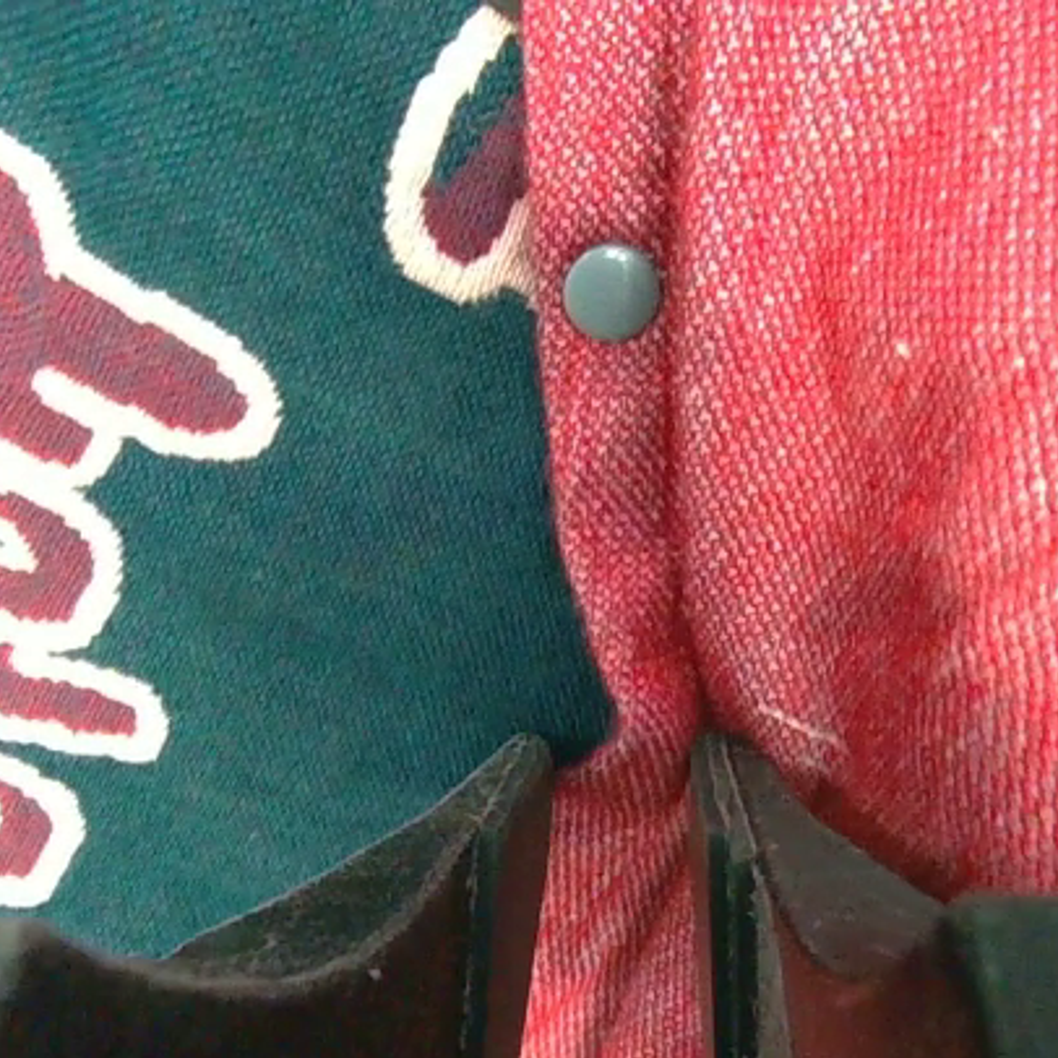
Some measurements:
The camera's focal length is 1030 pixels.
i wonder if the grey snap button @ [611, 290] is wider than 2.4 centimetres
no

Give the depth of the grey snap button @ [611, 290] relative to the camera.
4.7 inches

